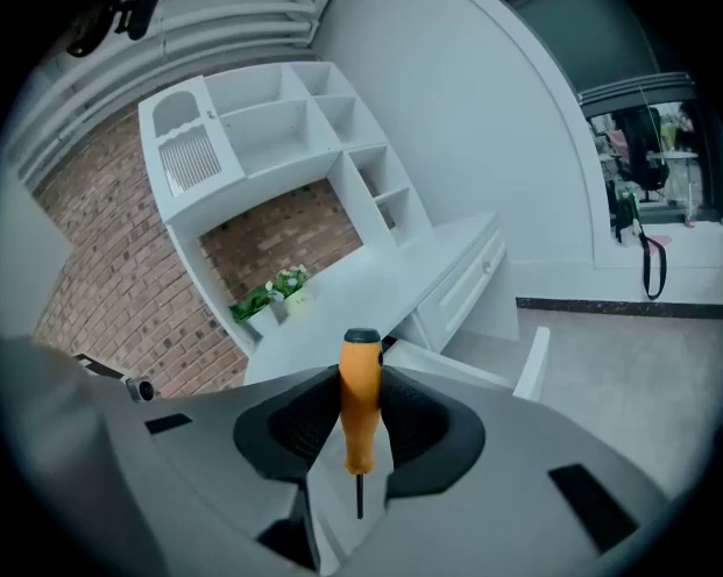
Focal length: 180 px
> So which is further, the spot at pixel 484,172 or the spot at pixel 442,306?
the spot at pixel 484,172
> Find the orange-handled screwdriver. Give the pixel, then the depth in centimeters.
360,413, 9.6 centimetres
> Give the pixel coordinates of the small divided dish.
This photo doesn't show any small divided dish.
